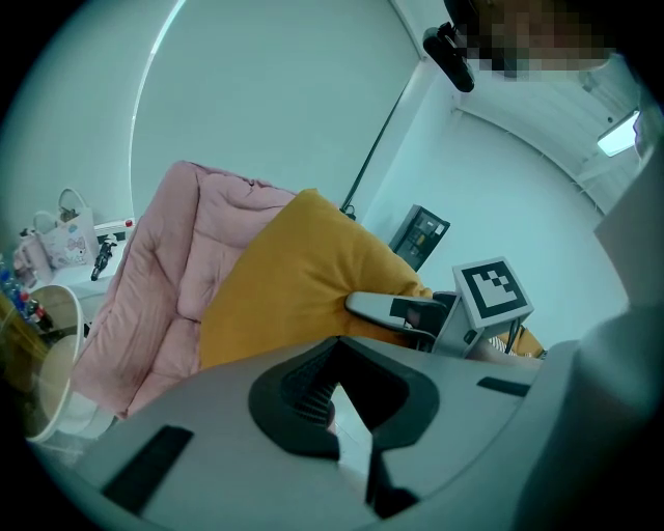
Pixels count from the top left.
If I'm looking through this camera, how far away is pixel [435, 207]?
Its depth is about 74.3 inches.
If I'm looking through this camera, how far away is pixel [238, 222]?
Its depth is about 18.0 inches.
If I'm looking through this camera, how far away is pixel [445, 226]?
Its depth is about 54.8 inches.
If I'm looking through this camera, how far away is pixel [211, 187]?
Its depth is about 15.9 inches.
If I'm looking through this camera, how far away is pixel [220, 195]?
Its depth is about 16.4 inches.
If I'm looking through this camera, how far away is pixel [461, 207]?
Its depth is about 65.9 inches.
